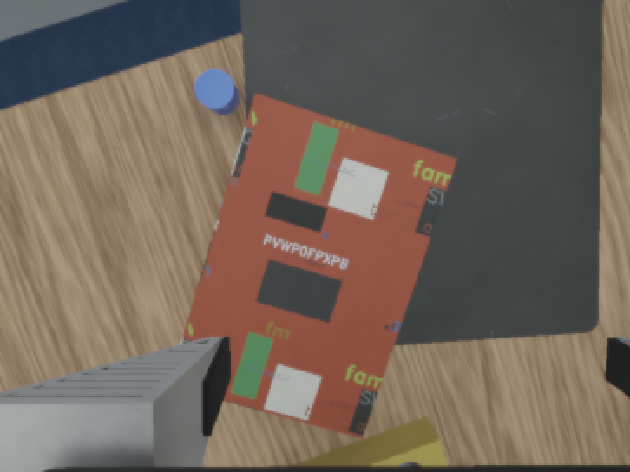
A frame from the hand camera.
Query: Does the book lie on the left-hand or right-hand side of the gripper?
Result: Left!
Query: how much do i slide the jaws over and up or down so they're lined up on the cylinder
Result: 8.7 centimeters to the left and 10.1 centimeters up to line up with the cylinder.
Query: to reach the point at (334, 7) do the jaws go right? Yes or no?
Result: No.
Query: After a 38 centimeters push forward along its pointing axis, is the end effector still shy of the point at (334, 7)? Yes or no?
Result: No.
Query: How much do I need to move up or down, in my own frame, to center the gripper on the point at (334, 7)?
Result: Offset is 16.6 centimeters up.
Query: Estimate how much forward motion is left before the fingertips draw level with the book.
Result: Close to 25.0 centimeters.
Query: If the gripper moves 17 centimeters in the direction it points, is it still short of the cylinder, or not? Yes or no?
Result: Yes.
